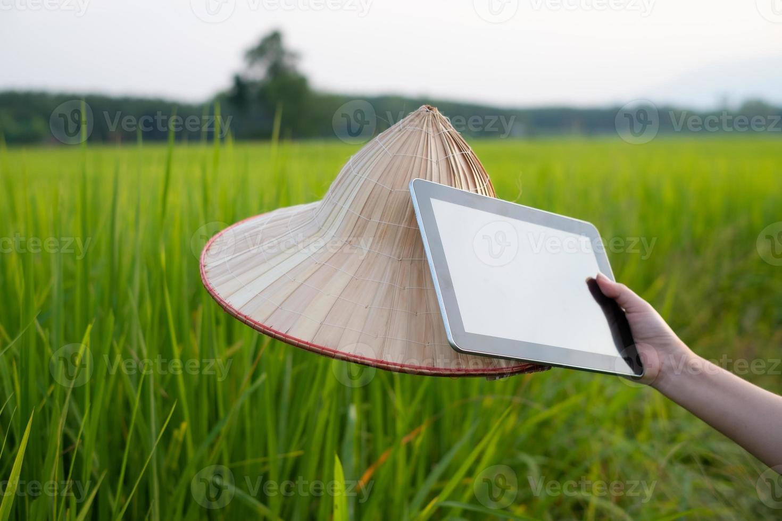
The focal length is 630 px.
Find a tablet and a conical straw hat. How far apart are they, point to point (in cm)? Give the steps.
Tablet: at (521, 282), depth ~ 66.7 cm
Conical straw hat: at (356, 259), depth ~ 61.9 cm
Gap in the image plane ~ 17.3 cm
Depth gap = 66.7 - 61.9 = 4.8 cm
Straight-line distance = sqrt(gap in the image plane**2 + depth gap**2) = sqrt(17.3**2 + 4.8**2) = 18.0 cm
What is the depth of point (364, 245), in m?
0.624
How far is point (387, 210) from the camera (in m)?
0.628
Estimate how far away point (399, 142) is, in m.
0.651
